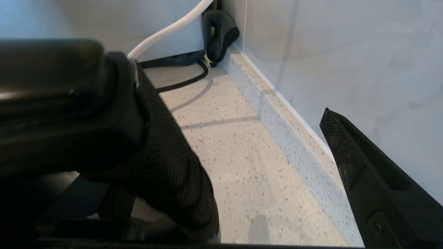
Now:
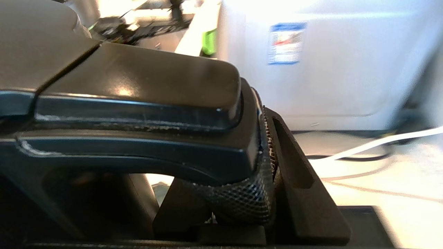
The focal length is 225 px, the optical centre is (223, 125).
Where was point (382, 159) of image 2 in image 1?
[198, 82]
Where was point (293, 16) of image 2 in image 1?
out of view
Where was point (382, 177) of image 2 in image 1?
[192, 104]
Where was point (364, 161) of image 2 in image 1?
[174, 89]
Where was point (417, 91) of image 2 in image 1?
out of view
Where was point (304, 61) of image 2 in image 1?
out of view
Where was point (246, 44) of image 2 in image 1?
out of view
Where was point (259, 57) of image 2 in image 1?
out of view
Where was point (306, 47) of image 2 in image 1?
out of view
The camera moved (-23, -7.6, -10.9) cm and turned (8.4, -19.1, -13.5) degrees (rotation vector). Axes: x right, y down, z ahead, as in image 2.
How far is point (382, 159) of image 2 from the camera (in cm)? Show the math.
Match in image 1: (198, 82)
Lens distortion: small
Corrected for the turn = (198, 82) rotated by (-8.4, 19.1, 13.5) degrees = (280, 119)
Disparity in x = 280 - 382 = -102 px
Pixels from centre = 280 - 223 = 57 px
Depth = (focal length * move right - pixels from centre * move ahead) / disparity = (225 * (-23) - 57 * (-10.9)) / (-102) = (-5175 - (-621.3)) / (-102) = -4553.7 / (-102) = 44.6 cm
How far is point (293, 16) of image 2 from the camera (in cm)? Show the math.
Match in image 1: out of view, so can't triangulate
Depth by eye: about 33.2 cm
